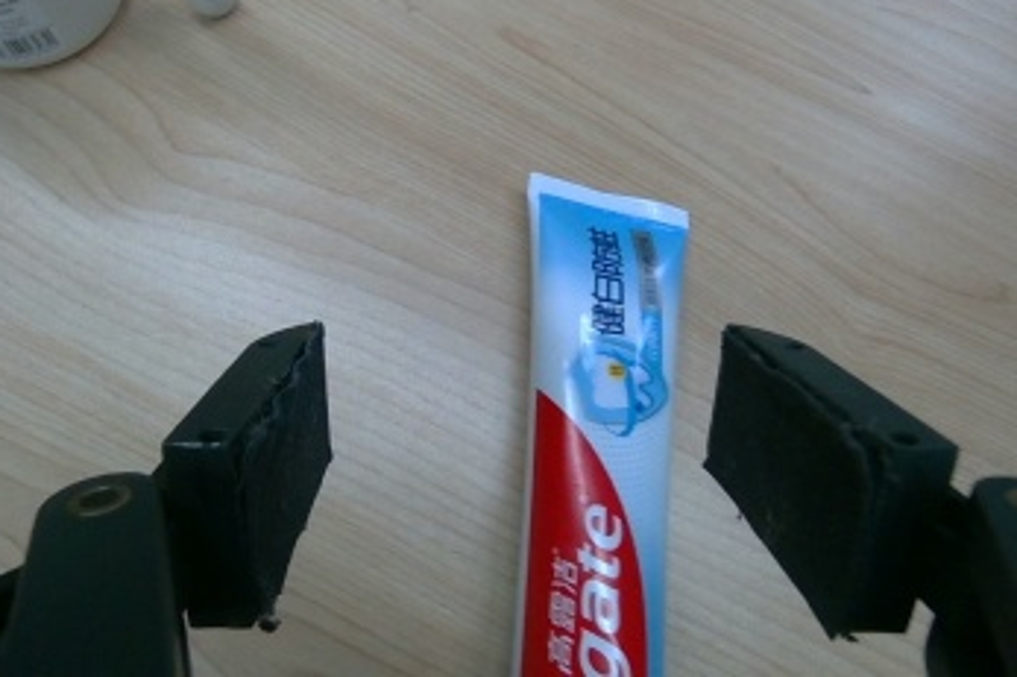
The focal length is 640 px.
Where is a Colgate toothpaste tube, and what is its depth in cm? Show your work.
Pixel: (599, 458)
Edges: (532, 425), (670, 429)
Size in pixels = √((670 - 532)² + (429 - 425)²) = 138 px
Actual size ≈ 3.9 cm
Distance from the camera = focal length · actual size / size in pixels = 640 · 3.9 / 138 = 18.1 cm
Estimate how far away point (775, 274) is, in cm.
22.5
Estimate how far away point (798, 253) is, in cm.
22.9
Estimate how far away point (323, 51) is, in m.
0.232
